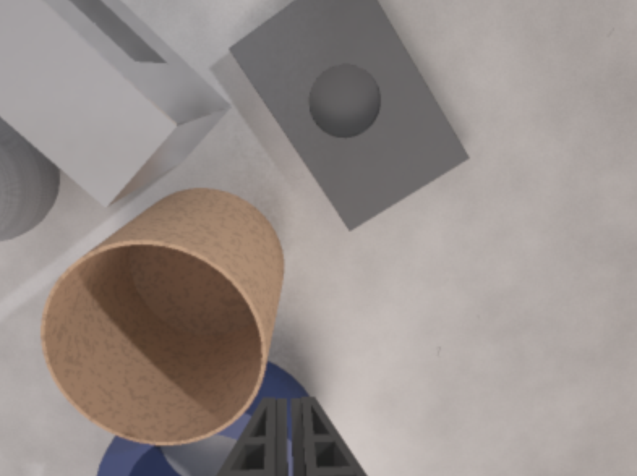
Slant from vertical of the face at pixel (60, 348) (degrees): 0
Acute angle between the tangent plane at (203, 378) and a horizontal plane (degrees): 90
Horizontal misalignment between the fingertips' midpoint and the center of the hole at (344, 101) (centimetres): 7.0
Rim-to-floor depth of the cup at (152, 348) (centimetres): 8.1
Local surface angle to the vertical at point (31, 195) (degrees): 23
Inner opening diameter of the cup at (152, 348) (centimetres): 7.5
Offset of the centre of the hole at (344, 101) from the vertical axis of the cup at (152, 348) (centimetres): 10.2
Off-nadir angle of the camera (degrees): 17
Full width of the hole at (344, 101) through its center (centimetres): 3.1
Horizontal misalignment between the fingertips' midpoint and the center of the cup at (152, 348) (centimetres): 5.1
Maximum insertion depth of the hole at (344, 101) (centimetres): 0.9
